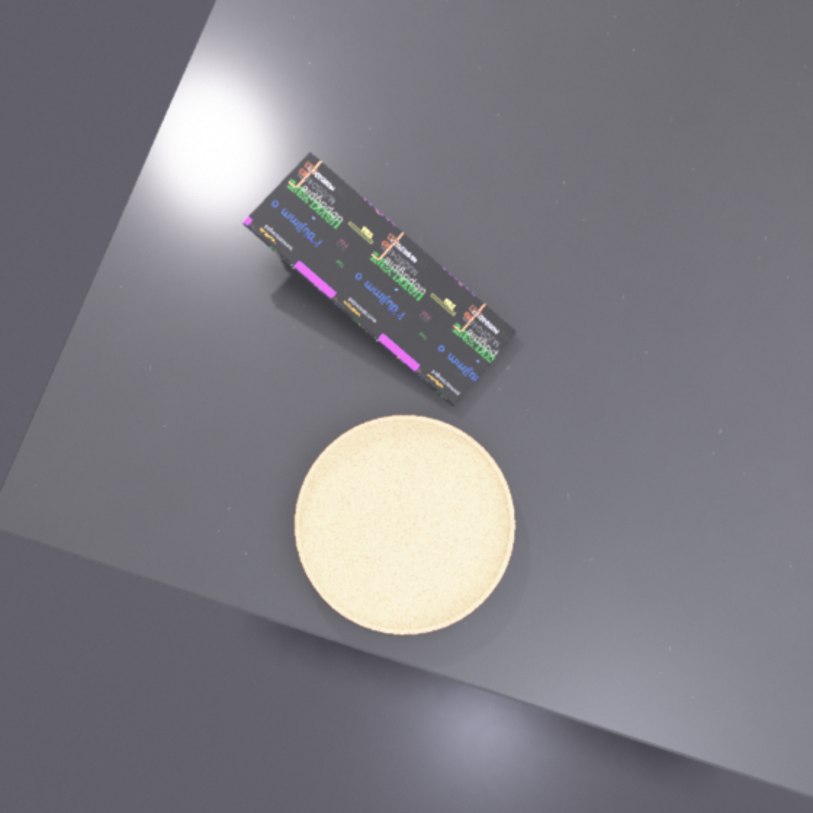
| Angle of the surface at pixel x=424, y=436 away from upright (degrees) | 67 |
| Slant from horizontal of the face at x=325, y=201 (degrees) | 12 |
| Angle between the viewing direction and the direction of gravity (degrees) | 16 |
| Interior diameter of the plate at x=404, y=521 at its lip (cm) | 17 |
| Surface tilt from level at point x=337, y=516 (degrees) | 1 |
